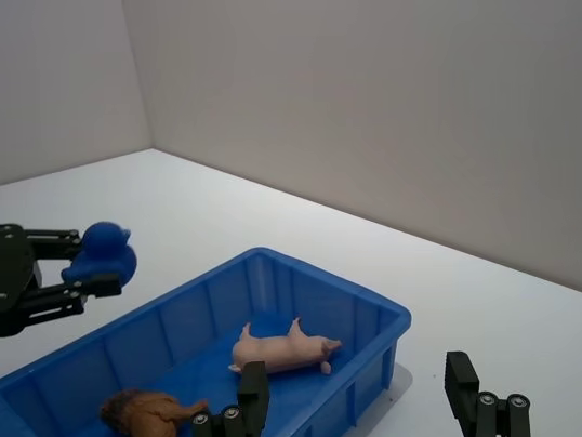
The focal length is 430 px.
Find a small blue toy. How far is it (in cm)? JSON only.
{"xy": [106, 253], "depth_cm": 30.7}
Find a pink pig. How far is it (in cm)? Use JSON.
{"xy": [294, 351], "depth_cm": 36.2}
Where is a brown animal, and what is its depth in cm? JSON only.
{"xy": [149, 416], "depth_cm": 29.6}
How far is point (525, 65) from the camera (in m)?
0.43
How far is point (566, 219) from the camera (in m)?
0.47
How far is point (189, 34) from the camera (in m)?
0.70
